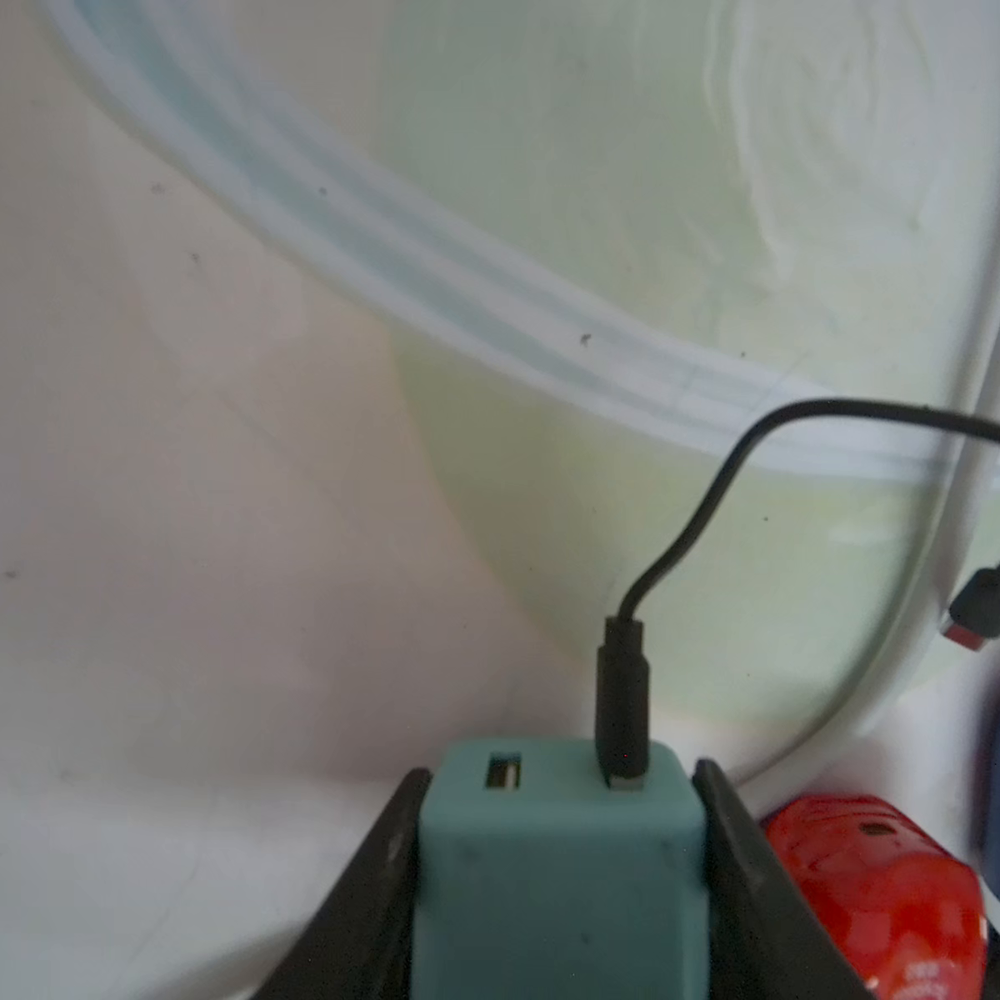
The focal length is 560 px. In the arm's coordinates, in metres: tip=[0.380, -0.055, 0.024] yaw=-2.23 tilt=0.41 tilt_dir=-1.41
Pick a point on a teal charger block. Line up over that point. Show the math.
Teal charger block: pixel (559, 866)
Going straight down, the gripper lands at: (564, 801)
Error right in the image ≈ -0.007 m
Error up in the image ≈ 0.009 m (measured parallel to the ground, though from here the point appears below the landing spot)
Image right, in the arm's axes = (cos(yaw), sin(yaw)) = (cos(-2.23), sin(-2.23)) = (-0.612, -0.790)
Image up, in the arm's axes = (-sin(yaw), cos(yaw)) = (0.790, -0.612)
Move = error right × image right + error up × image up = -0.007 × (-0.612, -0.790) + 0.009 × (0.790, -0.612) = (0.011, 0.000) m
Goal = tip + move = (0.380, -0.055) + (0.011, 0.000) = (0.391, -0.055) m
Length of the move = √(0.011² + 0.000²) = 0.011 m
Lined up already (within 0.02 m)? 0.011 < 0.02, so yes
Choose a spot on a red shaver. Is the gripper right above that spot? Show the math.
Red shaver: pixel (881, 882)
Going straight down, the gripper lands at: (564, 801)
Error right in the image ≈ 0.062 m
Error up in the image ≈ -0.024 m
Image right, in the arm's axes = (cos(yaw), sin(yaw)) = (cos(-2.23), sin(-2.23)) = (-0.612, -0.790)
Image up, in the arm's axes = (-sin(yaw), cos(yaw)) = (0.790, -0.612)
Move = error right × image right + error up × image up = 0.062 × (-0.612, -0.790) + (-0.024) × (0.790, -0.612) = (-0.057, -0.034) m
Goal = tip + move = (0.380, -0.055) + (-0.057, -0.034) = (0.323, -0.089) m
Length of the move = √((-0.057)² + (-0.034)²) = 0.066 m
Lined up (within 0.02 m)? 0.066 ≥ 0.02, so no
